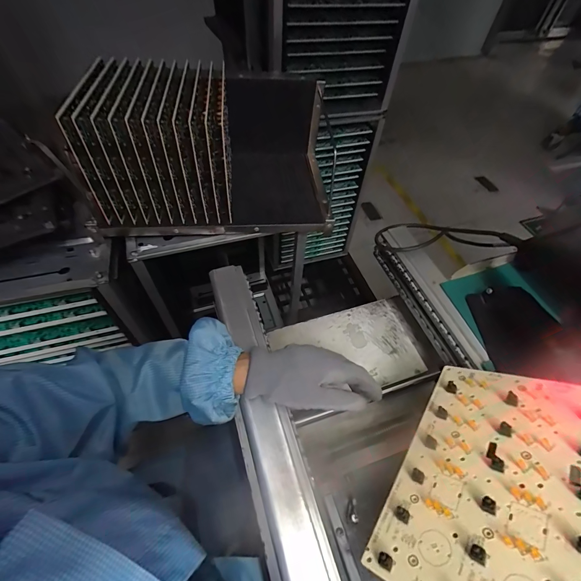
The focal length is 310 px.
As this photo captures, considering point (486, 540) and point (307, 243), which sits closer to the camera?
point (486, 540)

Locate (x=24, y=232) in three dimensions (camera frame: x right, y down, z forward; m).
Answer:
(-0.354, -0.077, 0.416)

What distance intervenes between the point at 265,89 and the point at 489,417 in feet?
1.972

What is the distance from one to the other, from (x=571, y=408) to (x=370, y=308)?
12.49 inches

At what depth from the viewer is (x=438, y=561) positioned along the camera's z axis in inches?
8.63

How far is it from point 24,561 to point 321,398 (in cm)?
23.6

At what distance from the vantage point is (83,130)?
0.382 metres

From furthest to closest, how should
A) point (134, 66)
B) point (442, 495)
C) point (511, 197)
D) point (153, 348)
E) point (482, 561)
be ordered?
point (511, 197), point (134, 66), point (153, 348), point (442, 495), point (482, 561)

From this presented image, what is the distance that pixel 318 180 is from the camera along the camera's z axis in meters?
0.636

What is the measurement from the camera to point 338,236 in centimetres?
118.5

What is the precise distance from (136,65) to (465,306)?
0.609 m

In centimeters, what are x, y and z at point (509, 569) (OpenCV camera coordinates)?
(14.2, 18.0, 20.2)

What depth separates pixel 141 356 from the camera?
0.340 m

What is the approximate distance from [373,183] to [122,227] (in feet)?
5.083

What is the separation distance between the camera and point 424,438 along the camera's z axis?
29.8cm

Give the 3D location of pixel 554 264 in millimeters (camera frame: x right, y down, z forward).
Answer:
(304, -30, 360)

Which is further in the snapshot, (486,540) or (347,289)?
(347,289)

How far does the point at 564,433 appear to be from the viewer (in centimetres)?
25.6

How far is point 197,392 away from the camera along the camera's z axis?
0.303 meters

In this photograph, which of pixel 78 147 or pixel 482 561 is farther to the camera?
pixel 78 147

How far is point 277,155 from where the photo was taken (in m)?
0.673

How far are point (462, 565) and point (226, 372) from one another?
0.773 ft

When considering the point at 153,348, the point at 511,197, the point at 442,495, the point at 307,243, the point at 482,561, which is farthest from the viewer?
the point at 511,197
